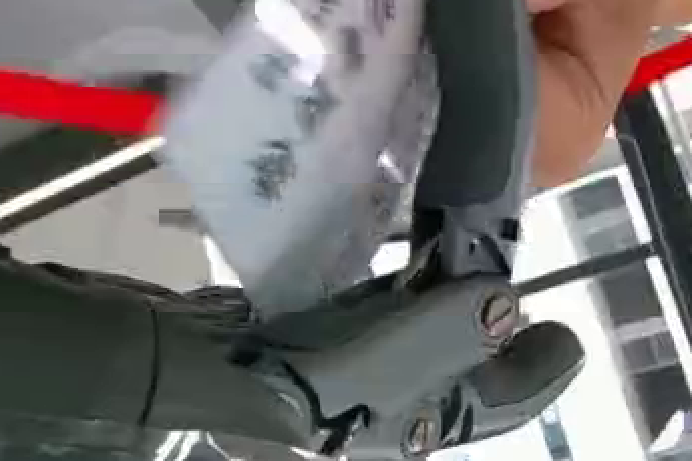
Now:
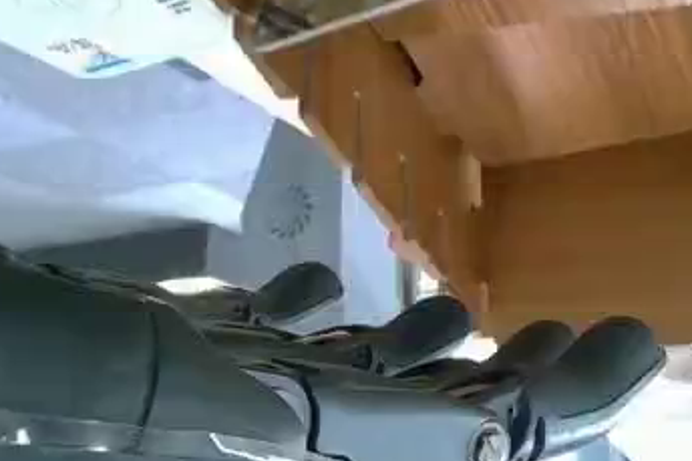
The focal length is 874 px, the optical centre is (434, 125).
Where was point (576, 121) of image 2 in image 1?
out of view
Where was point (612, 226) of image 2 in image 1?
out of view
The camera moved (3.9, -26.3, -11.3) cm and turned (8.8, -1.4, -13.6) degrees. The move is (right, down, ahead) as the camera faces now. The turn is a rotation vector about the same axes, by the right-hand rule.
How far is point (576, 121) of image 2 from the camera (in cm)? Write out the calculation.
Match in image 1: out of view, so can't triangulate
Estimated depth ≈ 26.4 cm
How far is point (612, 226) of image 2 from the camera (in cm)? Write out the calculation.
Match in image 1: out of view, so can't triangulate
Estimated depth ≈ 26.3 cm
